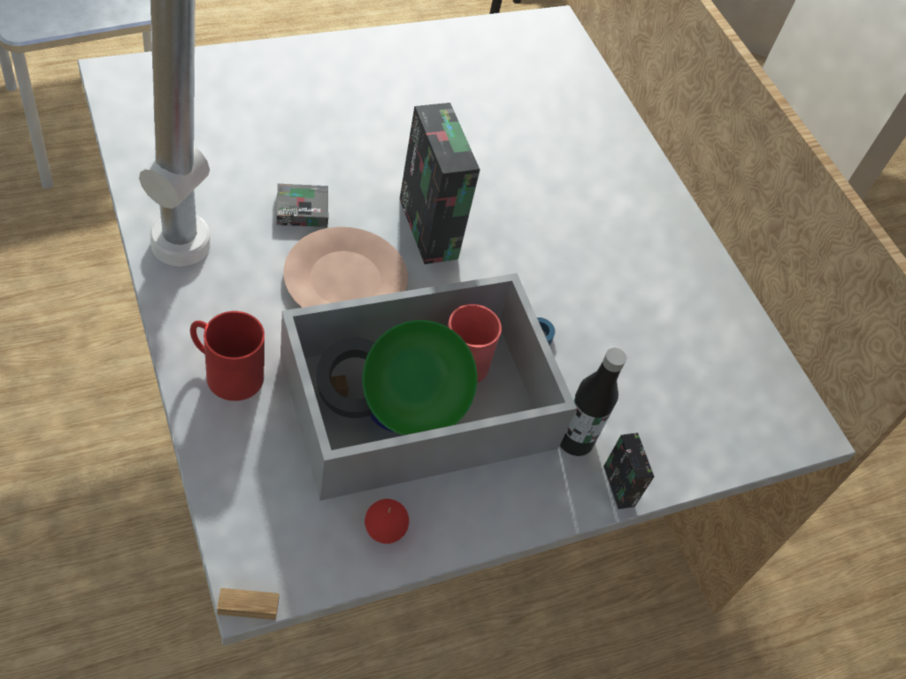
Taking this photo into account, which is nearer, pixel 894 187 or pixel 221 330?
pixel 221 330

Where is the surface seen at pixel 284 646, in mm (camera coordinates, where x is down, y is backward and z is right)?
(610, -2071, -334)

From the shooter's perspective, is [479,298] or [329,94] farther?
[329,94]

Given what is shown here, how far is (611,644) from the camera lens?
2.177 metres

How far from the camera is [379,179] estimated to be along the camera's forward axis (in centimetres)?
190.9

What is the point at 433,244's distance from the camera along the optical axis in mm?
1767

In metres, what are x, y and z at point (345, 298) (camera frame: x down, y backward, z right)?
(-0.068, -1.732, -0.178)

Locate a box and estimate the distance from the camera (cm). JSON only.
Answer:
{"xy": [302, 205], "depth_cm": 180.9}

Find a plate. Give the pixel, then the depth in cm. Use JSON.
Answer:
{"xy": [342, 267], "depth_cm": 177.0}

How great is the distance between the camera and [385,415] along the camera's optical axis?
152.3cm

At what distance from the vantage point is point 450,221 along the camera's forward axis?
1.731 m

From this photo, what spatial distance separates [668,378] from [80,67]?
1225mm

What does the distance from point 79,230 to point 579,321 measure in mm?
1423

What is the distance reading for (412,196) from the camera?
1804 millimetres

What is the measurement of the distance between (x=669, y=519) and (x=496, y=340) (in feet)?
3.114

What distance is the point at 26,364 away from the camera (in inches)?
92.60

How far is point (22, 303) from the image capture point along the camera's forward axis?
244.5 centimetres

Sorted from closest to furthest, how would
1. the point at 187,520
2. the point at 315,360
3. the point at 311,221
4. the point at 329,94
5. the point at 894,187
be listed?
the point at 315,360, the point at 311,221, the point at 329,94, the point at 187,520, the point at 894,187

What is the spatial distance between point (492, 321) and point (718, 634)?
3.338 ft
